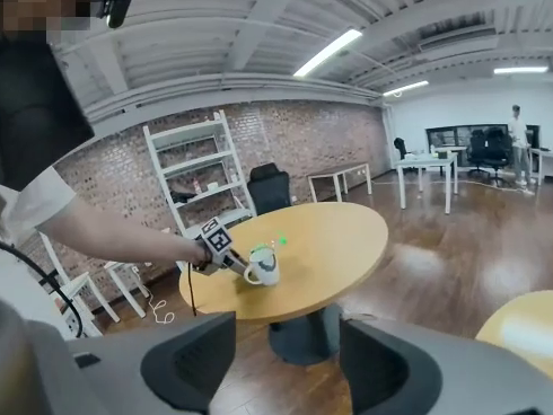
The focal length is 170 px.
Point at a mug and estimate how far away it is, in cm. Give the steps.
Pixel: (264, 263)
Edge pixels: (247, 266), (278, 266)
Span in the image = 278 − 247 = 31 px
Actual span ≈ 8.5 cm
Depth = focal length × actual span ÷ span in the image = 170 × 8.5 ÷ 31 = 46.6 cm
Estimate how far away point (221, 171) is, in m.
2.516
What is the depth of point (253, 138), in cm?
267.5
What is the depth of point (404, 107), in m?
3.839
